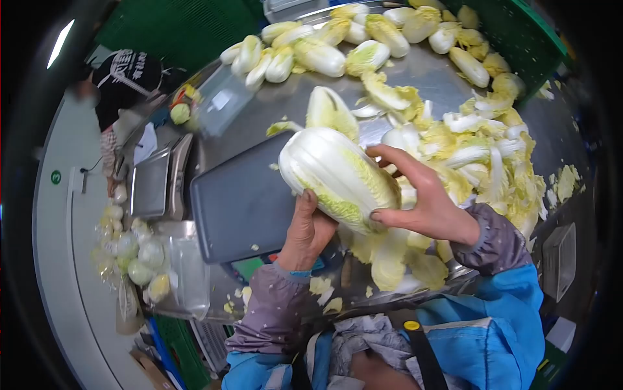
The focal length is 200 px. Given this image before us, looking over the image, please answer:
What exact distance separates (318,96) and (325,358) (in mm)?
580

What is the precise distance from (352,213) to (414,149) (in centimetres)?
34.2

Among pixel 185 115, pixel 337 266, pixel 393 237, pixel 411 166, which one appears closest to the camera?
pixel 411 166

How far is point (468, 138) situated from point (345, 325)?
1.716 feet

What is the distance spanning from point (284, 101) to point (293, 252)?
545 mm

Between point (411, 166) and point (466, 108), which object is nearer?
point (411, 166)

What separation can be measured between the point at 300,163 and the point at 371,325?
24.4 centimetres

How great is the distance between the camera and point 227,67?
704 mm

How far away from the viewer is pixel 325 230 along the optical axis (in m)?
0.279

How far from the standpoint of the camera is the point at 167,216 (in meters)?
0.592

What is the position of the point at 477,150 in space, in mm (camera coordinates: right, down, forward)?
(428, -123, 346)

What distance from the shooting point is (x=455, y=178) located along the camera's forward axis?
387 millimetres

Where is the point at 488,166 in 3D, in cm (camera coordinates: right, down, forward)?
(45.6, -8.2, 33.0)

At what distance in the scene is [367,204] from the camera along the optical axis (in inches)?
8.89

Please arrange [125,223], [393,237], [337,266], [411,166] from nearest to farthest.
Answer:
[411,166]
[393,237]
[337,266]
[125,223]

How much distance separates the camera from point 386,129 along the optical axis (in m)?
0.492

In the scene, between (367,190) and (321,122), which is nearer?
(367,190)

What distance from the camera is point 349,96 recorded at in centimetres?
64.3

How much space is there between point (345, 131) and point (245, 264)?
0.423 metres

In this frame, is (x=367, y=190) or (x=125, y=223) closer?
(x=367, y=190)

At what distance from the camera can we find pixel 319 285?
473 millimetres

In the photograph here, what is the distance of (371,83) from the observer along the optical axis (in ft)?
1.617

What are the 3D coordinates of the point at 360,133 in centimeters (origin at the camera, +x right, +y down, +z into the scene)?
(15.2, -18.3, 51.3)
